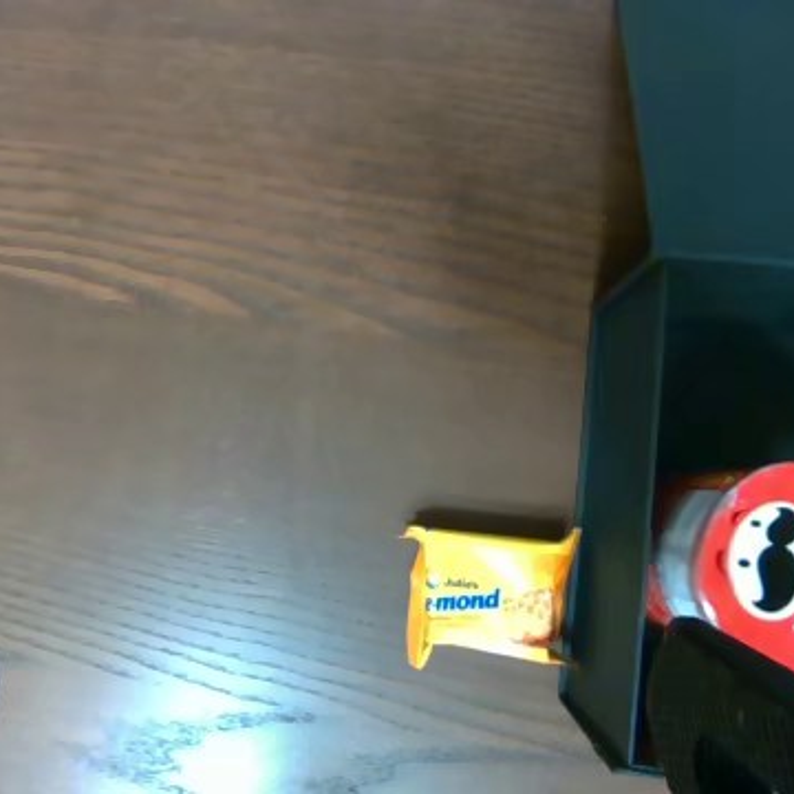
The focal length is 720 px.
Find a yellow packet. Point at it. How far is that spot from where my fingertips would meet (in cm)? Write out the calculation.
Where the fingertips would meet: at (308, 651), depth ≈ 9.5 cm
Yellow packet: at (490, 576), depth ≈ 30.3 cm
Ahead = object depth − fingertip depth = 30.3 − 9.5 = 20.8 cm
Right of the fingertips ≈ 7.5 cm
Down from the fingertips ≈ 4.2 cm
Straight-line distance = √(ahead² + right² + down²) = √(20.8² + 7.5² + 4.2²) = 22.5 cm
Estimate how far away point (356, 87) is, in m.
0.36
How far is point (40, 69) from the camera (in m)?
0.38
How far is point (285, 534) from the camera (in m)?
0.34
